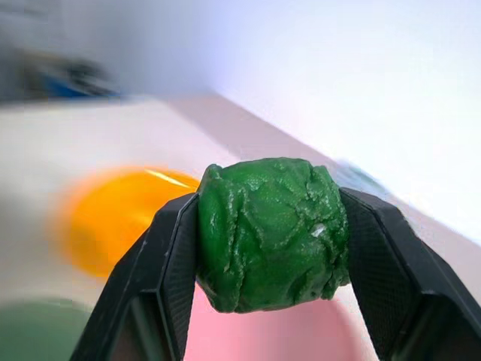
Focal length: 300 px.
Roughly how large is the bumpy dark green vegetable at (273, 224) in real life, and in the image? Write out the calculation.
Real size ≈ 4.6 cm
Endpoints: (273, 159), (273, 309)
Size in pixels = 309 - 159 = 150 px
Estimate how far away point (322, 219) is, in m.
0.084
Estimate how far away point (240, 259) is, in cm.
7.9
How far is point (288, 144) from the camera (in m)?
0.646
